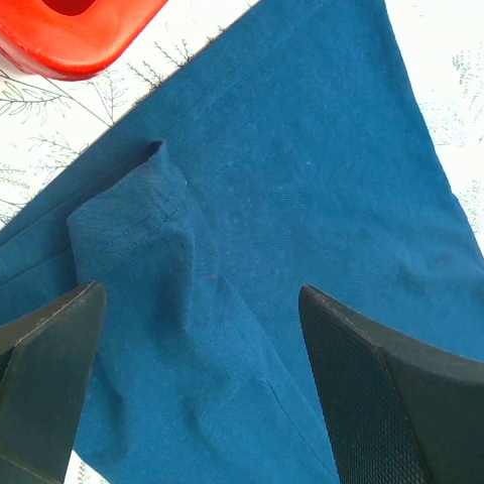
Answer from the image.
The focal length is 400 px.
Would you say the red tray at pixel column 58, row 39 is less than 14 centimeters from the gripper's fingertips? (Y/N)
Y
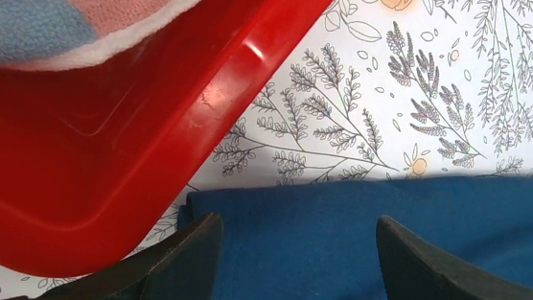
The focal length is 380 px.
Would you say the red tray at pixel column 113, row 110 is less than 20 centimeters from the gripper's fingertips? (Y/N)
Y
